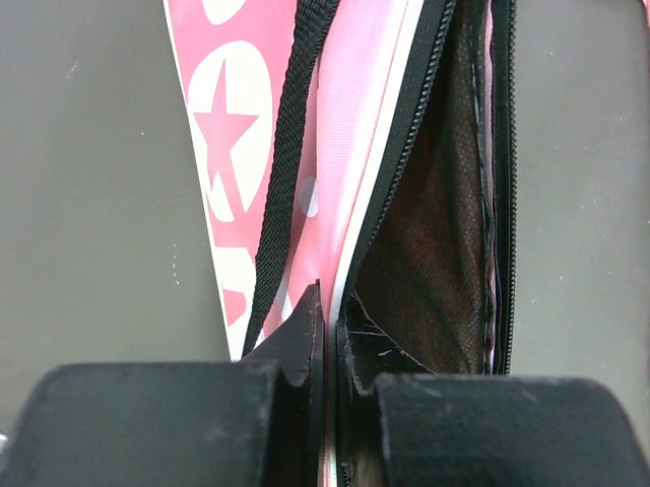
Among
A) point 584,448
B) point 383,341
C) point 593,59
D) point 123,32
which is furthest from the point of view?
point 593,59

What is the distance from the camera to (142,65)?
0.262 meters

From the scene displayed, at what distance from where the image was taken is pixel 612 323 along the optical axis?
1.005ft

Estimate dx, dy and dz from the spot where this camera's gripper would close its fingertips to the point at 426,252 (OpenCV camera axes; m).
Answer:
(0.070, -0.013, 0.147)

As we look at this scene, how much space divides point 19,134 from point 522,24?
355 millimetres

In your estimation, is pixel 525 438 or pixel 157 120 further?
pixel 157 120

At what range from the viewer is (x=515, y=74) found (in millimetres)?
280

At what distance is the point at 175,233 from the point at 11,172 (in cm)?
11.6

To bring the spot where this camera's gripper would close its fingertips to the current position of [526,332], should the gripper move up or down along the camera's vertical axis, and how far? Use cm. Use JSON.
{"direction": "down", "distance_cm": 4.9}

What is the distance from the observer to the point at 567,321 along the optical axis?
0.304m

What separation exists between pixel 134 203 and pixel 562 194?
30.8cm

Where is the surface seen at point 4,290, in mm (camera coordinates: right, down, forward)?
(-227, 33, 274)

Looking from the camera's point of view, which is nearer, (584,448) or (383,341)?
(584,448)

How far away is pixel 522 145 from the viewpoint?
286 millimetres

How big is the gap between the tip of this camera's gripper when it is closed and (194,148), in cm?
17.5

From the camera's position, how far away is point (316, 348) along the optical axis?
89mm

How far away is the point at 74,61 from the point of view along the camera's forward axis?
26.0 centimetres

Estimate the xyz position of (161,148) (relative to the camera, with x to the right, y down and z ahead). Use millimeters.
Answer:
(-115, -65, 269)

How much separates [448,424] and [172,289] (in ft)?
0.911

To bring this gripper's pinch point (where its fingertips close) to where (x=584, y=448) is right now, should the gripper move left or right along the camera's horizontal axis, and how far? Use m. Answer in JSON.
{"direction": "right", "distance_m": 0.018}

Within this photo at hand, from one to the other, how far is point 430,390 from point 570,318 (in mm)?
327

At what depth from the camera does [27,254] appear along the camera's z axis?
0.272m

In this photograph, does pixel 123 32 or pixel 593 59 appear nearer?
pixel 123 32

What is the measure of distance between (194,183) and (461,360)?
23.3cm

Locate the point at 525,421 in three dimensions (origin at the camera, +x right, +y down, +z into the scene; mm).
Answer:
(15, 14, 31)

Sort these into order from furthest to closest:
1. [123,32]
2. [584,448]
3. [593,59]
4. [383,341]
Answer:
[593,59], [123,32], [383,341], [584,448]

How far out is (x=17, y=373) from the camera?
0.279 meters
